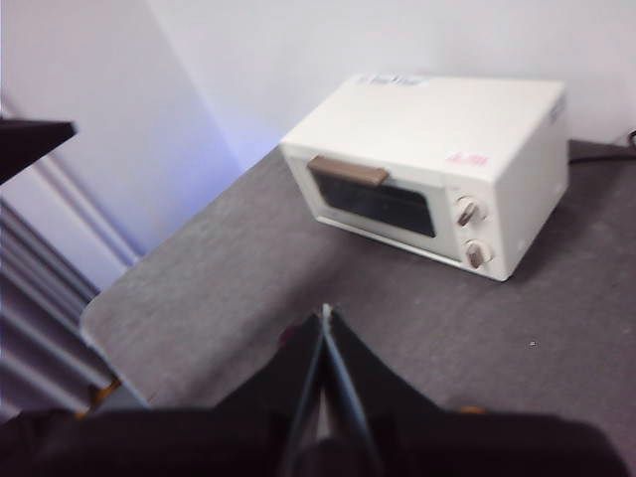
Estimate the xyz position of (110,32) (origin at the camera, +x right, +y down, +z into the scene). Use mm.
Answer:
(-638, -608, 1335)

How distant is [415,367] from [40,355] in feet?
4.945

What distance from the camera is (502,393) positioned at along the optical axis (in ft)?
1.730

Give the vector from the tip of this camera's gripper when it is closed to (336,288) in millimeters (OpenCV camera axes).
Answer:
(17, 59, 596)

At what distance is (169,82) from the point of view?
1494 millimetres

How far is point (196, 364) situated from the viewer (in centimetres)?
71.0

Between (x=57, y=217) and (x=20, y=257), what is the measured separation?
6.36 inches

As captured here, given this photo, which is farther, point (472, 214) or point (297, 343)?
point (472, 214)

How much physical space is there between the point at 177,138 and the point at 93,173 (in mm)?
296

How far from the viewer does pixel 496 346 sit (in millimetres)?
570

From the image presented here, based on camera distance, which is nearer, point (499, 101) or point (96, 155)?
point (499, 101)

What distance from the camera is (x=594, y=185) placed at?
705mm

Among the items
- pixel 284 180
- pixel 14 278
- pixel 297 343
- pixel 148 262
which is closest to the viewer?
pixel 297 343

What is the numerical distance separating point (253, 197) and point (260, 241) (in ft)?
0.525

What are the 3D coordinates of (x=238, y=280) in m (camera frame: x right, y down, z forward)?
(-0.161, 0.080, 0.818)

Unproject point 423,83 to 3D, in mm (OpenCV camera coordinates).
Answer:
(150, -234, 688)

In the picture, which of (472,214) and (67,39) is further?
(67,39)

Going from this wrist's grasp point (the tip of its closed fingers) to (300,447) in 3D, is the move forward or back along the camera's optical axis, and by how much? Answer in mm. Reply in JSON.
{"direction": "back", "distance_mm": 42}

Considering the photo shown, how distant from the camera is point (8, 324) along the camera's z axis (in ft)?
4.797

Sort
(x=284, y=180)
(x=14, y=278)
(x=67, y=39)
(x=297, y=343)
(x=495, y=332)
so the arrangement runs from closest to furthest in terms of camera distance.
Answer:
(x=297, y=343)
(x=495, y=332)
(x=284, y=180)
(x=67, y=39)
(x=14, y=278)

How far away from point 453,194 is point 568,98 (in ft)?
1.183

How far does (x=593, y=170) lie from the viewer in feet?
2.390

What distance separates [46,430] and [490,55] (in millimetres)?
842

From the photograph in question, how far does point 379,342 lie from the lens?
0.630 meters

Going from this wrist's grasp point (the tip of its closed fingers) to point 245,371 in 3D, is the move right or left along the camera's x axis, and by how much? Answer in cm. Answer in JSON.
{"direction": "left", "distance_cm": 11.9}

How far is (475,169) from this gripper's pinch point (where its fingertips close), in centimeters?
42.4

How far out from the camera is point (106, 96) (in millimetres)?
1394
